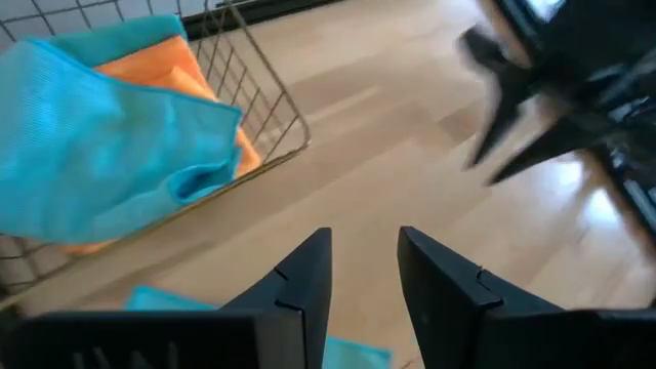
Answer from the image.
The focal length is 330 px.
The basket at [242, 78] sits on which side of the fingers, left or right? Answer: Left
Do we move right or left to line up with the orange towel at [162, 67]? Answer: Left
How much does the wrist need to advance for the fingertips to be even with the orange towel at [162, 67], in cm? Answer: 24.2 centimeters
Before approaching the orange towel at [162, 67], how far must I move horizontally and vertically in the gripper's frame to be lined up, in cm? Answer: 17.4 centimeters left and 5.6 centimeters up
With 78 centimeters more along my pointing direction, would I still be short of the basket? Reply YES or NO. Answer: NO
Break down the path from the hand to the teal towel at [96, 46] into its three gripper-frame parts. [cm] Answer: 22.2 centimeters left, 7.4 centimeters up and 22.3 centimeters forward
